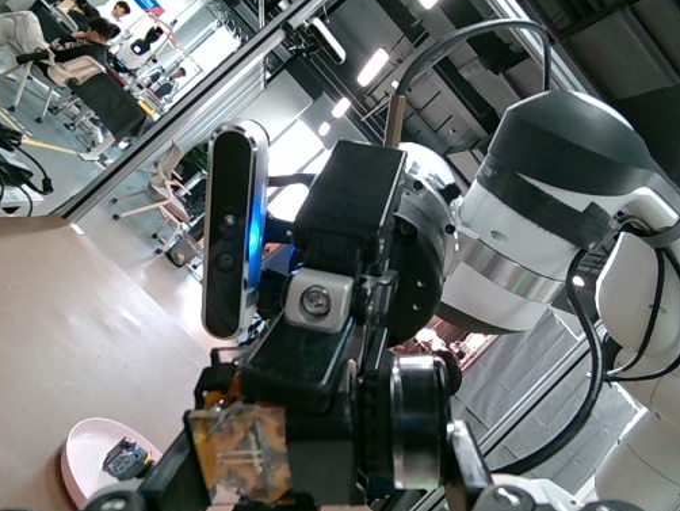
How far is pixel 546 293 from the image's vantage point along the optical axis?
34.8 centimetres

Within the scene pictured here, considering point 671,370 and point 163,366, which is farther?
point 163,366

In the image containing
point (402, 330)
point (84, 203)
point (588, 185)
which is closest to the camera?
point (402, 330)

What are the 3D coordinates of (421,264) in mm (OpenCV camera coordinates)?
(41, 5, 259)

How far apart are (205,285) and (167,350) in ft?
3.221

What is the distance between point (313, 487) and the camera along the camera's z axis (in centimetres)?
13.7

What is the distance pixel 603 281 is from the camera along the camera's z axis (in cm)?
48.6

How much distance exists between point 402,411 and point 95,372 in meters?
0.796

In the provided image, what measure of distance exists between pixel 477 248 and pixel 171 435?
68.4 cm

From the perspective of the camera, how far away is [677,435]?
0.525 meters

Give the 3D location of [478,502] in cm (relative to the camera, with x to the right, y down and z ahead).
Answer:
(2.9, 5.2, 11.0)

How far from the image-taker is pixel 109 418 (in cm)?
74.8

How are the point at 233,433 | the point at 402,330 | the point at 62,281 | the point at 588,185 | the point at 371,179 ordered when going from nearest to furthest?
the point at 233,433
the point at 371,179
the point at 402,330
the point at 588,185
the point at 62,281

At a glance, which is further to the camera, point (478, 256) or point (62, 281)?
point (62, 281)

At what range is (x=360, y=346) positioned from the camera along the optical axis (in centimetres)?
15.4

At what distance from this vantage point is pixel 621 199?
336 mm

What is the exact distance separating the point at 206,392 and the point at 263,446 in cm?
2.2

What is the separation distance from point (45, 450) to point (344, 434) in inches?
23.66

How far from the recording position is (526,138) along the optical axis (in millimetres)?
337

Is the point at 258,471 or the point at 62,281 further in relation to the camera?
the point at 62,281

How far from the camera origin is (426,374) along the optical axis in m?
0.139

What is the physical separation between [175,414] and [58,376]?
0.238 metres

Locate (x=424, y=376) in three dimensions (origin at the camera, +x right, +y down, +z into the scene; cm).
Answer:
(2.2, 3.2, 13.8)
